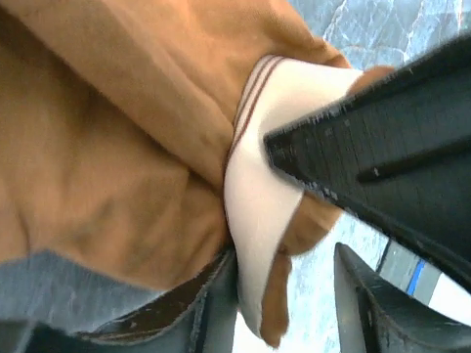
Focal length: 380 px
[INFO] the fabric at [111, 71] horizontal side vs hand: left
